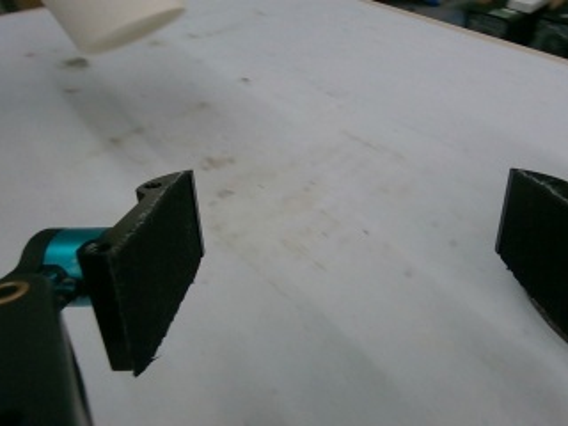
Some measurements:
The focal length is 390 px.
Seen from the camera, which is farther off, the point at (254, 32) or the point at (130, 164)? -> the point at (254, 32)
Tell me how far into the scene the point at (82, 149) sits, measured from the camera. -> ~10.4 inches
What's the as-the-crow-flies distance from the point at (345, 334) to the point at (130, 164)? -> ~6.8 inches
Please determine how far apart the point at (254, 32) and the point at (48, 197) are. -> ~10.9 inches
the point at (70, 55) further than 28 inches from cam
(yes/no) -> no
